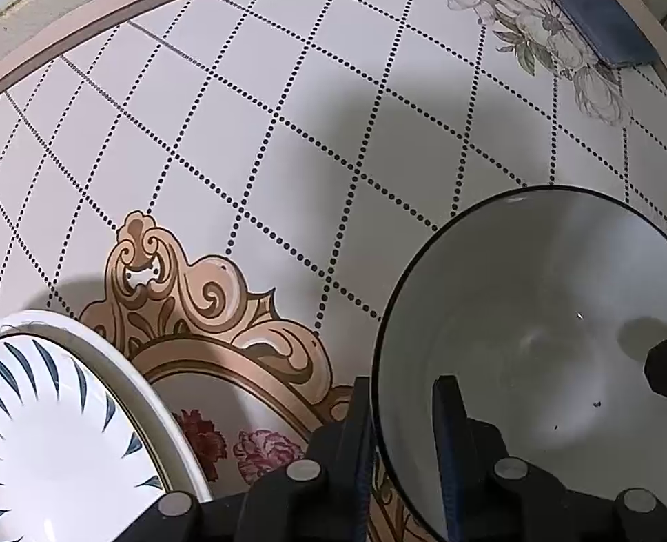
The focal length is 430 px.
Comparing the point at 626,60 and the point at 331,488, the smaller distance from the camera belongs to the point at 331,488.
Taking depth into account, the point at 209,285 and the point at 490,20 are 0.265 m apart.
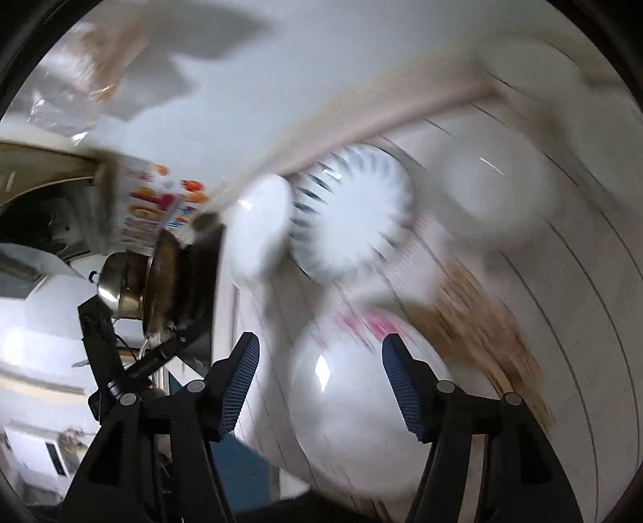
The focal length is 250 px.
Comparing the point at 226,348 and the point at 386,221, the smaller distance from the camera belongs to the point at 386,221.
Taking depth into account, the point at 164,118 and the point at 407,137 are 0.386 m apart.
